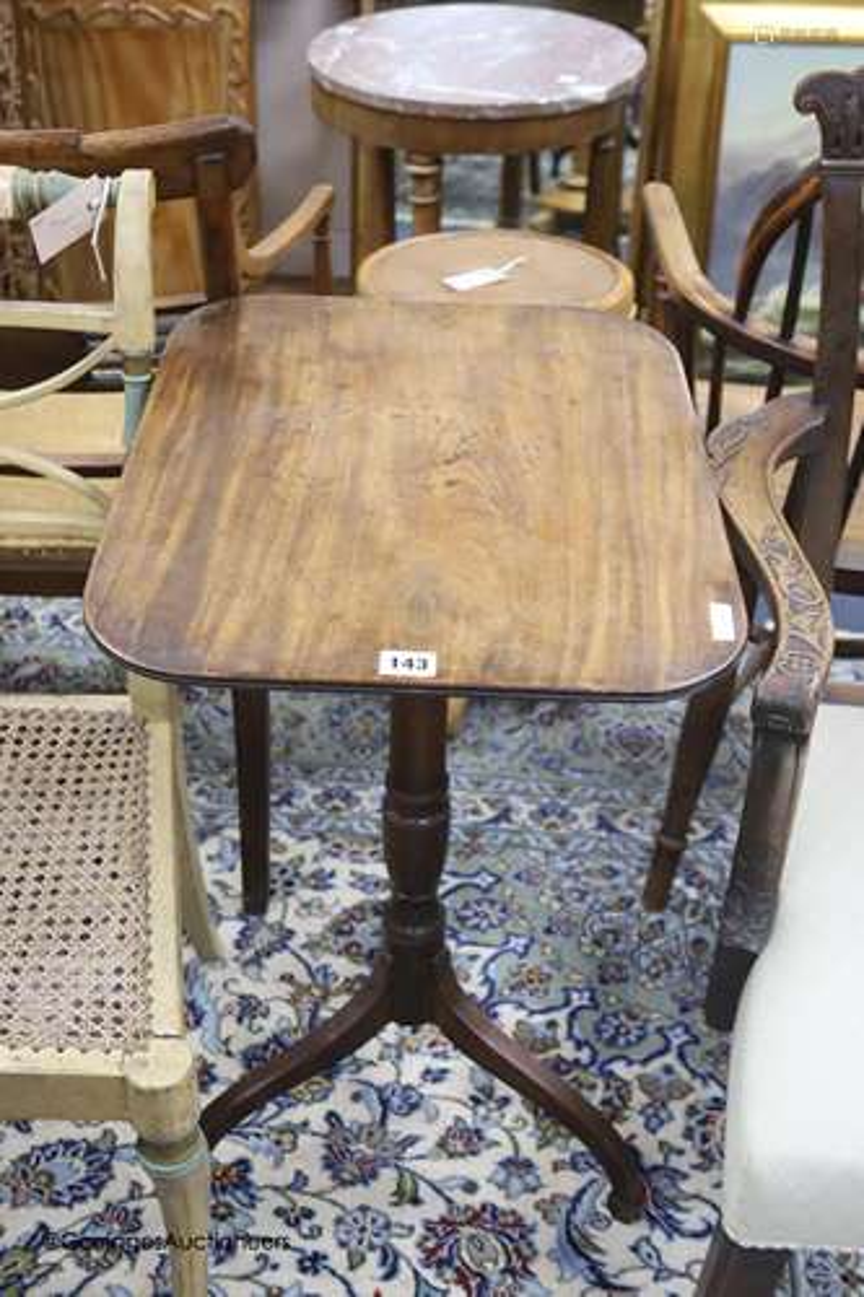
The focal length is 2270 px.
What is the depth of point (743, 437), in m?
1.924
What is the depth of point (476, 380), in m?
2.006
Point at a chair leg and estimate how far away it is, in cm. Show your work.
Location: (688, 784)
Endpoints: (649, 909), (725, 675)
Span in pixels = √((725 - 649)² + (909 - 675)²) = 246 px
Real span ≈ 25.1 cm
Depth = focal length · real span / span in pixels = 2270 · 25.1 / 246 = 231.6 cm
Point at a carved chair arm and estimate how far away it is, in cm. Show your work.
Location: (779, 680)
Endpoints: (727, 1028), (784, 400)
Span in pixels = √((784 - 727)² + (1028 - 400)²) = 631 px
Real span ≈ 48.9 cm
Depth = focal length · real span / span in pixels = 2270 · 48.9 / 631 = 175.9 cm
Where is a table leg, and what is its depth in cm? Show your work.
Location: (426, 966)
Endpoints: (395, 701), (618, 1215)
Span in pixels = √((618 - 395)² + (1215 - 701)²) = 560 px
Real span ≈ 52.9 cm
Depth = focal length · real span / span in pixels = 2270 · 52.9 / 560 = 214.4 cm
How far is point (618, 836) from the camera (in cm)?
257.5
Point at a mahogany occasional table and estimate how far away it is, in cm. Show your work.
Location: (421, 577)
Endpoints: (390, 304), (624, 1215)
Span in pixels = √((624 - 390)² + (1215 - 304)²) = 941 px
Real span ≈ 76.6 cm
Depth = focal length · real span / span in pixels = 2270 · 76.6 / 941 = 184.8 cm
